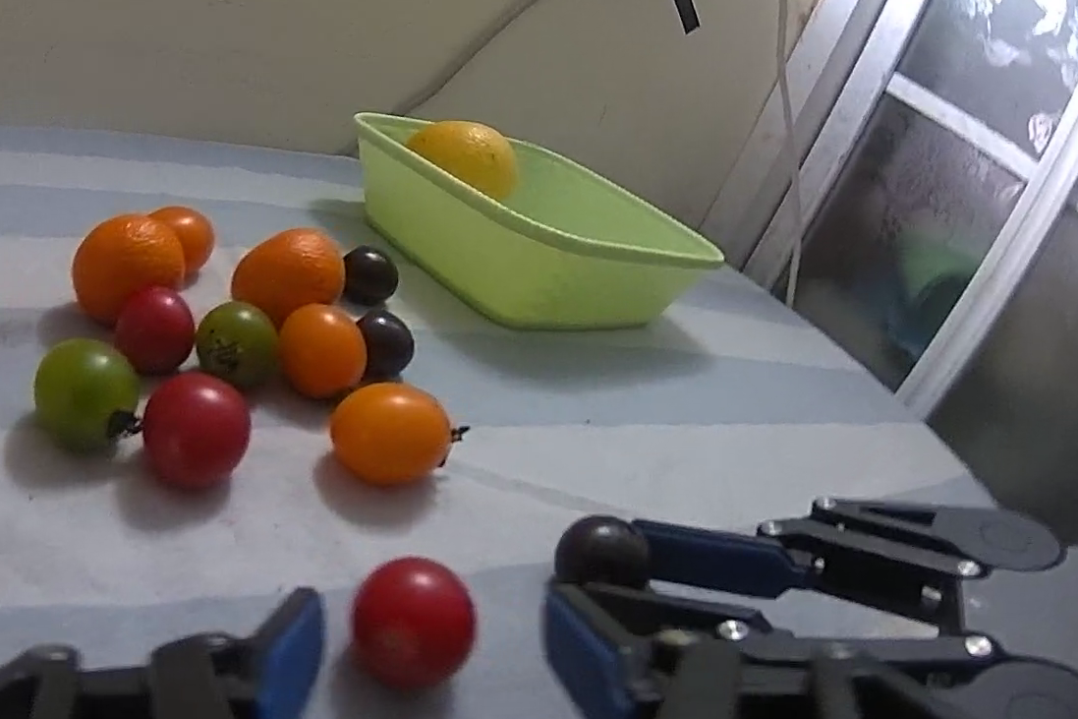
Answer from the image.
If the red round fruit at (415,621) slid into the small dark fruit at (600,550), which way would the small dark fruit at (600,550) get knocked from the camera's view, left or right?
right
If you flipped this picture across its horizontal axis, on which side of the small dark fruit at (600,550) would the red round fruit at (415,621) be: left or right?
left
